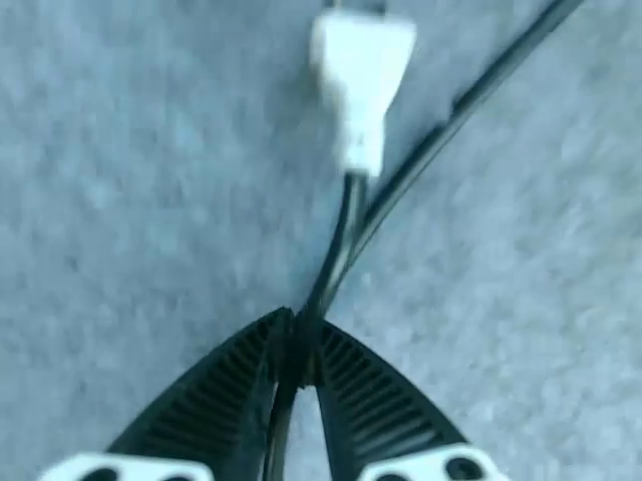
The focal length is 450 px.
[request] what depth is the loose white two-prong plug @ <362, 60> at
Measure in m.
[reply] Roughly 0.110 m.
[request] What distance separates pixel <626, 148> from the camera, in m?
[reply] Roughly 0.129 m.
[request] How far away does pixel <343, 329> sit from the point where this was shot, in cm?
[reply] Roughly 12.8 cm.
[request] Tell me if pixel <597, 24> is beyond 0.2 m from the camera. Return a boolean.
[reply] False
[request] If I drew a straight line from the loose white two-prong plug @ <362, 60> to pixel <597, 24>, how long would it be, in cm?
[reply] Roughly 6.8 cm.
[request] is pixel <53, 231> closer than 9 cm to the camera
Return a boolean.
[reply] False
